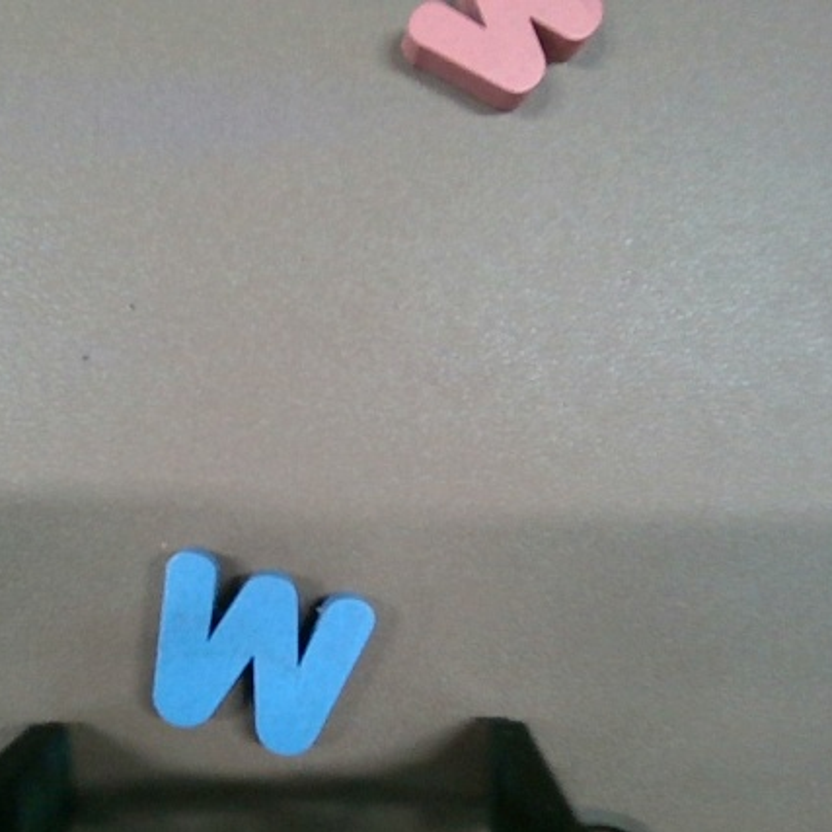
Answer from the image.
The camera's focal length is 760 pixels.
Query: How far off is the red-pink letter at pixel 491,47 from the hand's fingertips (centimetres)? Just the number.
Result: 15
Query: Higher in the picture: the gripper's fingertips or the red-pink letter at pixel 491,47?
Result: the red-pink letter at pixel 491,47
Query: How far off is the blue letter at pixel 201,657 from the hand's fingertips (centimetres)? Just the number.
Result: 4
